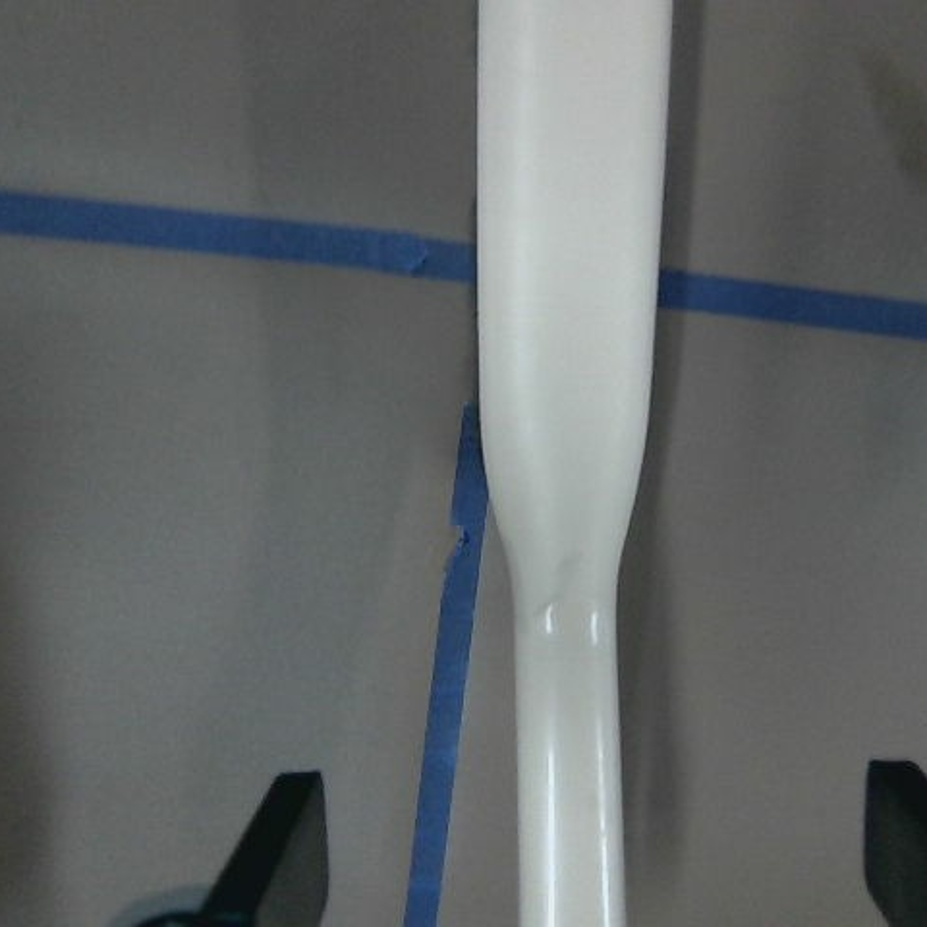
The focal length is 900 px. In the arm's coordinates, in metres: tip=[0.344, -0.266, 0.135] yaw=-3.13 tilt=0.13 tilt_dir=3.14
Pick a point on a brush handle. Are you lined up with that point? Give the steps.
Brush handle: at (570, 68)
Where the gripper would land: (540, 675)
Error right in the image ≈ 0.009 m
Error up in the image ≈ 0.138 m
Image right, in the arm's axes = (cos(yaw), sin(yaw)) = (cos(-3.13), sin(-3.13)) = (-1.000, -0.012)
Image up, in the arm's axes = (-sin(yaw), cos(yaw)) = (0.012, -1.000)
Move = error right * image right + error up * image up = 0.009 * (-1.000, -0.012) + 0.138 * (0.012, -1.000) = (-0.007, -0.138) m
New position = tip + move = (0.344, -0.266) + (-0.007, -0.138) = (0.337, -0.404) m
Length of the move = sqrt((-0.007)^2 + (-0.138)^2) = 0.138 m
Lined up (within 0.02 m)? 0.138 >= 0.02, so no
